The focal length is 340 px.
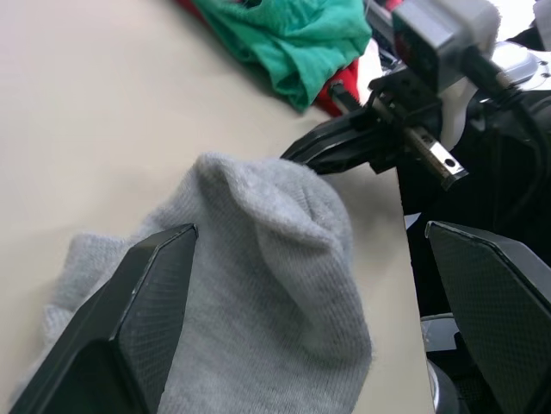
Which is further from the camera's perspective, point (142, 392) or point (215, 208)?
point (215, 208)

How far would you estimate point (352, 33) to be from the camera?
29.5 centimetres

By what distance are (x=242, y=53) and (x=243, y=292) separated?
0.217 m

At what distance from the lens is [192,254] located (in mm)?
96

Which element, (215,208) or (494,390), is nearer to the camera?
(494,390)

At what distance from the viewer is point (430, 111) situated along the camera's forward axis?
20.6 centimetres

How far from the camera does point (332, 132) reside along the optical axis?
0.724ft

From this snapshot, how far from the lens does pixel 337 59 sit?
28.4 centimetres

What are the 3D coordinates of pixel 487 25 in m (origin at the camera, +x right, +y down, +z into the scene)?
(0.103, -0.087, 0.161)

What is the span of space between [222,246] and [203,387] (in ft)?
0.132

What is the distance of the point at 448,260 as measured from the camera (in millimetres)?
89

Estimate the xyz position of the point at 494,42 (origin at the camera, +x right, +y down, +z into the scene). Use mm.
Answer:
(113, -84, 171)

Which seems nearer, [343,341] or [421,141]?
[343,341]

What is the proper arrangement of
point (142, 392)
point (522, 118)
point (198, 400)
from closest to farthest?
point (142, 392) → point (198, 400) → point (522, 118)

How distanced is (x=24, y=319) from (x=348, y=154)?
0.181m

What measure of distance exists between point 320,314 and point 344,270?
14mm

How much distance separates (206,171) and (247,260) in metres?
0.030

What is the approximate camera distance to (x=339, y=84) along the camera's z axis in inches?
10.50

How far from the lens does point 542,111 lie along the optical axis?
23.9cm

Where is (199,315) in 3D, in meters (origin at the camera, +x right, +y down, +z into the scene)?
(-0.023, 0.033, 0.103)

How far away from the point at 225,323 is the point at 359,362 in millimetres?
42

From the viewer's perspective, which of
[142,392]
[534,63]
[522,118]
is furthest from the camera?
[534,63]

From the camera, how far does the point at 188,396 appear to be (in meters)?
0.091
